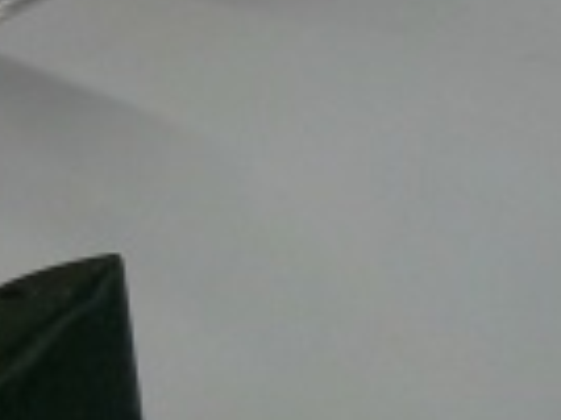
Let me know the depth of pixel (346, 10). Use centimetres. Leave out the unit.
34.9
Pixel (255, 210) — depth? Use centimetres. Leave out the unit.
27.1
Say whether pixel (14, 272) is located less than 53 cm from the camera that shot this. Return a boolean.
True
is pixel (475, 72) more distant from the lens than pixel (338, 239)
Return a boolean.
True
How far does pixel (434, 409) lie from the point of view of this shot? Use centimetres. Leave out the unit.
20.7
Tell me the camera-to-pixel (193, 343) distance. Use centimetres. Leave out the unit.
23.6
